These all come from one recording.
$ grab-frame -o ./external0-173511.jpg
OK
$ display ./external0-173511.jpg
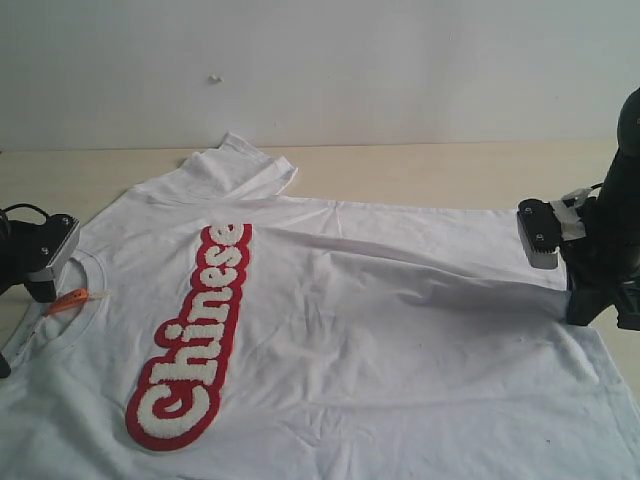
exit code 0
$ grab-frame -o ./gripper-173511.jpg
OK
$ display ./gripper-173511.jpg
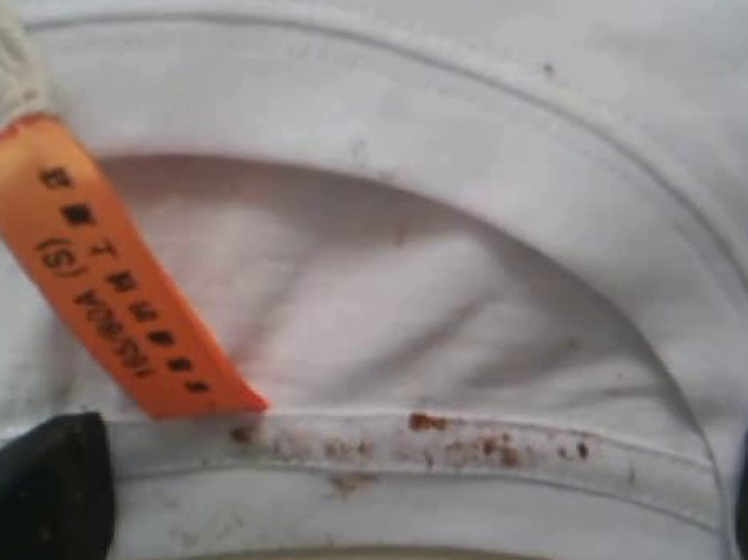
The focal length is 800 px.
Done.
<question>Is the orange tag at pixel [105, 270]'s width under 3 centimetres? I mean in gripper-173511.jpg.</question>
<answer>yes</answer>
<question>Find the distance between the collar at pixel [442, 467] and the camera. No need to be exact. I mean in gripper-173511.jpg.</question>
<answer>roughly 12 centimetres</answer>
